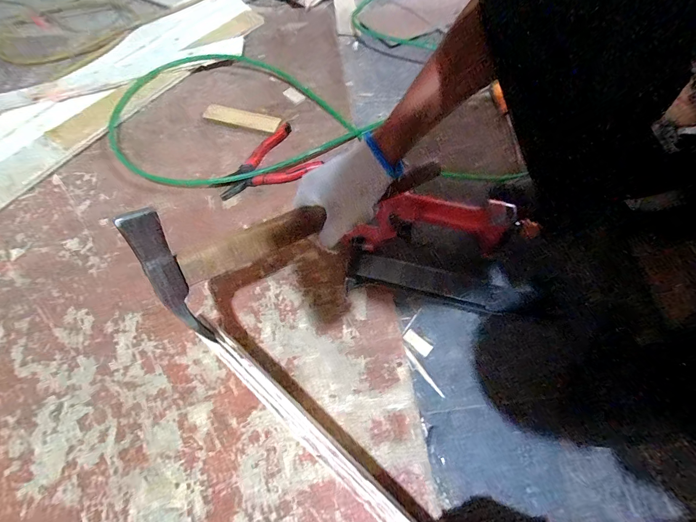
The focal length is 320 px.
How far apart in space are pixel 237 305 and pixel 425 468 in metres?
0.319

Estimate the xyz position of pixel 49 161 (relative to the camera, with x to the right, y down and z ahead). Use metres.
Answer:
(-0.553, -0.183, 0.591)

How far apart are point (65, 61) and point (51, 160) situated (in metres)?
0.338

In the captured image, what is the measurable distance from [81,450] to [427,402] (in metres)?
0.428

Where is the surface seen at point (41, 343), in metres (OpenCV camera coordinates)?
(-0.429, 0.116, 0.447)

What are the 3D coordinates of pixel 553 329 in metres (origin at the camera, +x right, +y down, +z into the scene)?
(0.287, 0.096, 0.446)

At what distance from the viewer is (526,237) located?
1.548ft

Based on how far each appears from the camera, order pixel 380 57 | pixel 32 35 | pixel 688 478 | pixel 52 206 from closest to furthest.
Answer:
pixel 688 478
pixel 52 206
pixel 380 57
pixel 32 35

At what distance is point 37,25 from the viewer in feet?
2.806

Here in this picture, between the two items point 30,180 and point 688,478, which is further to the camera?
point 30,180

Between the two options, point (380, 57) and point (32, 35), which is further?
point (32, 35)

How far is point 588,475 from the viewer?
37.6cm

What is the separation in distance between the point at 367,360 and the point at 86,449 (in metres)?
0.357

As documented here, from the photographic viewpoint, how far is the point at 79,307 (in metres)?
0.469

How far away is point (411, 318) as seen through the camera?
46.1cm

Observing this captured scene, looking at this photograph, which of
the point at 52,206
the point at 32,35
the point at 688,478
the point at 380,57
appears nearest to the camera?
the point at 688,478

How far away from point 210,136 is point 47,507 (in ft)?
1.914

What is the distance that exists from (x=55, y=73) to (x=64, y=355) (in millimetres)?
686

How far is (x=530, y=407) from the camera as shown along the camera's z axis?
0.415 meters

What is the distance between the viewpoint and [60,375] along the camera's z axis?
0.427 metres

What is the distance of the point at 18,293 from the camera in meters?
0.485

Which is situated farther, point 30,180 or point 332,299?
point 30,180

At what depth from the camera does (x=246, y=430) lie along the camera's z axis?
15.37 inches
